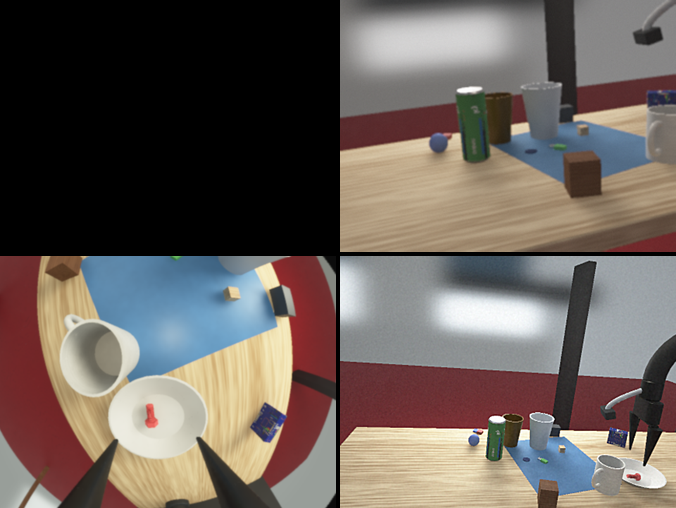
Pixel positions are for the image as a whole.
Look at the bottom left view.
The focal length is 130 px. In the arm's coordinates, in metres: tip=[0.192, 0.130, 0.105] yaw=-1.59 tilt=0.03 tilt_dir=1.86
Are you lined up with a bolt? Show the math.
Bolt: pixel (150, 417)
Spot straight below the gripper: (157, 413)
Offset right in the image ≈ -0.010 m
Offset up in the image ≈ 0.000 m
Image right, in the arm's axes = (cos(yaw), sin(yaw)) = (cos(-1.59), sin(-1.59)) = (-0.019, -1.000)
Image up, in the arm's axes = (-sin(yaw), cos(yaw)) = (1.000, -0.019)
Move = offset right × image right + offset up × image up = -0.010 × (-0.019, -1.000) + 0.000 × (1.000, -0.019) = (0.000, 0.010) m
New position = tip + move = (0.192, 0.130) + (0.000, 0.010) = (0.192, 0.140) m
Length of the move = √(0.000² + 0.010²) = 0.010 m
Lined up (within 0.02 m)? 0.010 < 0.02, so yes
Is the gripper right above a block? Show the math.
Block: pixel (231, 294)
Spot straight below the gripper: (157, 413)
Offset right in the image ≈ 0.112 m
Offset up in the image ≈ 0.193 m
Image right, in the arm's axes = (cos(yaw), sin(yaw)) = (cos(-1.59), sin(-1.59)) = (-0.019, -1.000)
Image up, in the arm's axes = (-sin(yaw), cos(yaw)) = (1.000, -0.019)
Move = offset right × image right + offset up × image up = 0.112 × (-0.019, -1.000) + 0.193 × (1.000, -0.019) = (0.191, -0.116) m
New position = tip + move = (0.192, 0.130) + (0.191, -0.116) = (0.383, 0.014) m
Length of the move = √(0.191² + (-0.116)²) = 0.223 m
Lined up (within 0.02 m)? 0.223 ≥ 0.02, so no
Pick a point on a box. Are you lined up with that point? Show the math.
Box: pixel (268, 422)
Spot straight below the gripper: (157, 413)
Offset right in the image ≈ 0.220 m
Offset up in the image ≈ -0.024 m
Image right, in the arm's axes = (cos(yaw), sin(yaw)) = (cos(-1.59), sin(-1.59)) = (-0.019, -1.000)
Image up, in the arm's axes = (-sin(yaw), cos(yaw)) = (1.000, -0.019)
Move = offset right × image right + offset up × image up = 0.220 × (-0.019, -1.000) + (-0.024) × (1.000, -0.019) = (-0.028, -0.220) m
New position = tip + move = (0.192, 0.130) + (-0.028, -0.220) = (0.164, -0.090) m
Length of the move = √((-0.028)² + (-0.220)²) = 0.222 m
Lined up (within 0.02 m)? 0.222 ≥ 0.02, so no
